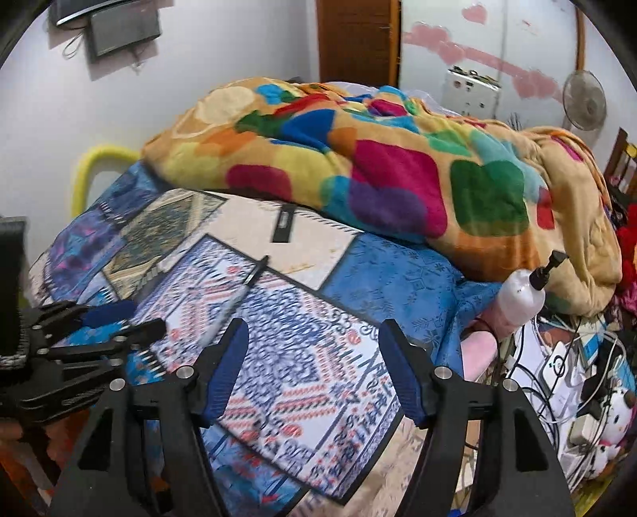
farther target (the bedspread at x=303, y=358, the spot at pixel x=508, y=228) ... spot at pixel x=508, y=228
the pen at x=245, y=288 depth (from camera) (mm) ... 268
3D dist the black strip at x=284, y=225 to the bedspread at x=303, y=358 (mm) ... 182
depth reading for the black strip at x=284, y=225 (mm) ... 332
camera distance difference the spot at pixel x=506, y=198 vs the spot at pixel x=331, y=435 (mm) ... 100
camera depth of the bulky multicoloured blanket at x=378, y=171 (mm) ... 338
